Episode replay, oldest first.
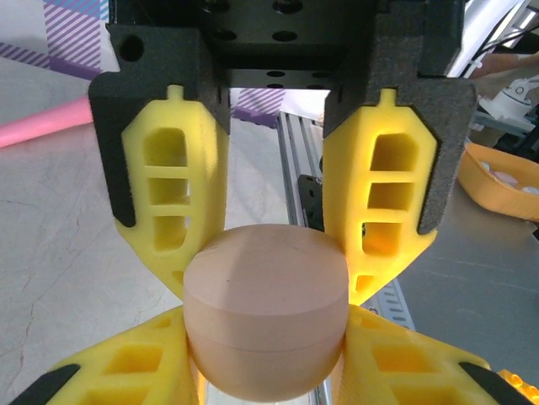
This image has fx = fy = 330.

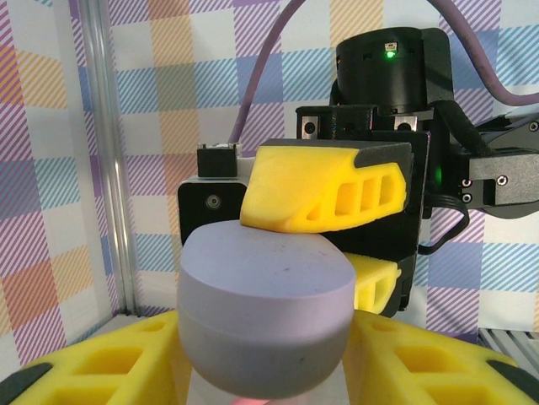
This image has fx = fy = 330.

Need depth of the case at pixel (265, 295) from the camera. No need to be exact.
approximately 6 cm
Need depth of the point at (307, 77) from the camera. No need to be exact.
approximately 60 cm
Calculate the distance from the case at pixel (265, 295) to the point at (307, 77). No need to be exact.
approximately 60 cm
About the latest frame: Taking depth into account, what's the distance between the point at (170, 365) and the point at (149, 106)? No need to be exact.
approximately 70 cm
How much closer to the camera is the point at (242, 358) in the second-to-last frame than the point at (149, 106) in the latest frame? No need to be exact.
62 cm
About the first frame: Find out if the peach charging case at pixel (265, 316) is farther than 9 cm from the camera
nope
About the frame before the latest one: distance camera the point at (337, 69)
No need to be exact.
approximately 11 cm
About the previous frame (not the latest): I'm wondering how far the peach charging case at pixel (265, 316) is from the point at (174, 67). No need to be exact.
approximately 6 cm
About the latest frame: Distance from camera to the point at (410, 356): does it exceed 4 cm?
yep
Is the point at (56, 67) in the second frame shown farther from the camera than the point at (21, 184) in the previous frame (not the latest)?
yep
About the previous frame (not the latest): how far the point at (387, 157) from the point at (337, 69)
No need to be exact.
approximately 4 cm
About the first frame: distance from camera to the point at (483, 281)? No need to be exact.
approximately 49 cm
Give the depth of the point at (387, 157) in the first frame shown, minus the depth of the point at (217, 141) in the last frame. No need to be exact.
-58 cm
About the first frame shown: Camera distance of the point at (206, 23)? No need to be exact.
approximately 8 cm
